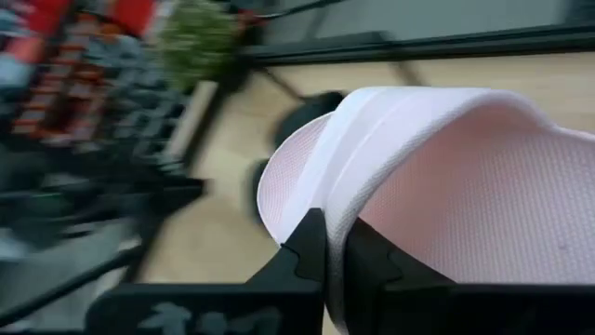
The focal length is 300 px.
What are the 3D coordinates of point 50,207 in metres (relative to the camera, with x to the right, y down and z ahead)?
(-0.295, 0.045, 0.355)

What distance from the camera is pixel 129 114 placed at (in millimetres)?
1982

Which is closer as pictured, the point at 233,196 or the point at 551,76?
the point at 551,76

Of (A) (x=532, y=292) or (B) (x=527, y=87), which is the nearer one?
(A) (x=532, y=292)

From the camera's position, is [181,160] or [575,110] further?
[181,160]

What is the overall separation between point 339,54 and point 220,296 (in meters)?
0.506

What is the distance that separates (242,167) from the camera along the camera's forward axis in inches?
22.77

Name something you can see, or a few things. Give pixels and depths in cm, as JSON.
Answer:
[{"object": "pink slide", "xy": [437, 177], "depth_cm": 13.7}]

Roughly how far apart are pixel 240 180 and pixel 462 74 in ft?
1.285

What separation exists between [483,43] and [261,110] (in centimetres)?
39.1

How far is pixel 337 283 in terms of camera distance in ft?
0.278

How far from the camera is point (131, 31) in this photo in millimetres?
1941

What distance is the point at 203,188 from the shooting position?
465mm

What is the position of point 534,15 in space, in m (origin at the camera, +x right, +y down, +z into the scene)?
(0.246, -0.160, 0.312)

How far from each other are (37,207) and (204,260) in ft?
0.896

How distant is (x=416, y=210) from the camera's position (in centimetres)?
14.0

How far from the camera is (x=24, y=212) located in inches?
12.84

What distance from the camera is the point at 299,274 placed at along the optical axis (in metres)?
0.060
